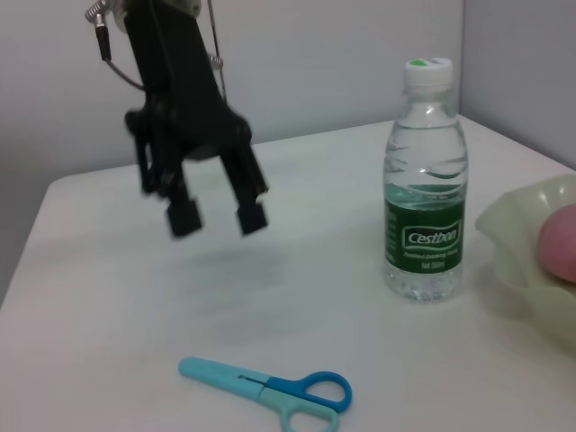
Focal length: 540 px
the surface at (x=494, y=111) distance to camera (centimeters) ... 78.1
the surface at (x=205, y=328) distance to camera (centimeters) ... 41.8
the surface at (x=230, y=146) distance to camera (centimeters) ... 37.1
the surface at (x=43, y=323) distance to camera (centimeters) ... 44.2
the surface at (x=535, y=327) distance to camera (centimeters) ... 38.6
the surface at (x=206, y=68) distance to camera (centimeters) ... 37.0
